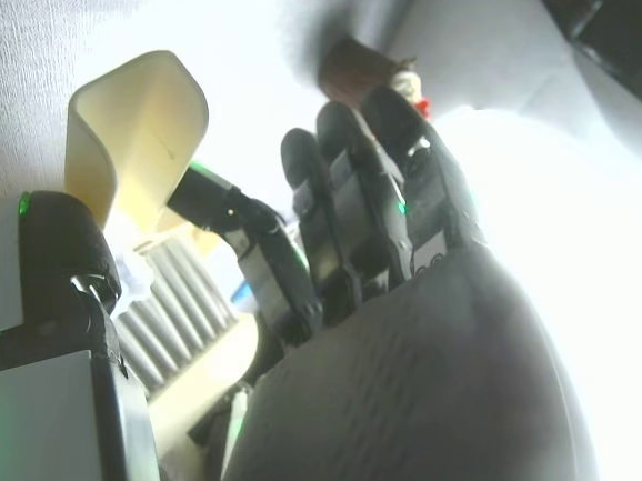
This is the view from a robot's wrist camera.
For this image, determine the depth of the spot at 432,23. Maybe 31.6 cm.
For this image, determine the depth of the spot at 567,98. Maybe 27.6 cm.
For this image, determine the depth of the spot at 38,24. Maybe 11.8 cm.
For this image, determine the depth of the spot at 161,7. Maybe 14.7 cm.
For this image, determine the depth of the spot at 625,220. Maybe 28.4 cm.
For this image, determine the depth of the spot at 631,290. Maybe 30.4 cm.
